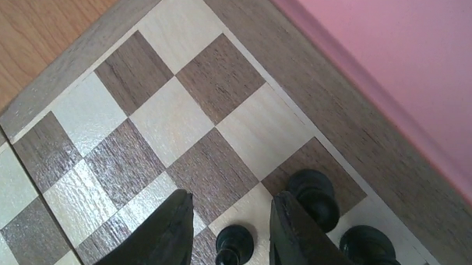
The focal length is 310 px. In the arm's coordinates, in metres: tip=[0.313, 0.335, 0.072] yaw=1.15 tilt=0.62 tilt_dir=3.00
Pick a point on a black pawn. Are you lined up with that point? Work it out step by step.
Black pawn: pixel (234, 240)
Spot straight below the gripper: (250, 192)
Offset right in the picture ≈ -0.005 m
Offset up in the picture ≈ -0.018 m
Picture right, in the arm's axes = (cos(yaw), sin(yaw)) = (cos(1.15), sin(1.15)) = (0.408, 0.913)
Picture up, in the arm's axes = (-sin(yaw), cos(yaw)) = (-0.913, 0.408)
Move = offset right * picture right + offset up * picture up = -0.005 * (0.408, 0.913) + (-0.018) * (-0.913, 0.408) = (0.014, -0.012) m
New position = tip + move = (0.313, 0.335) + (0.014, -0.012) = (0.327, 0.323) m
Length of the move = sqrt(0.014^2 + (-0.012)^2) = 0.018 m
Lined up (within 0.02 m)? 0.018 < 0.02, so yes
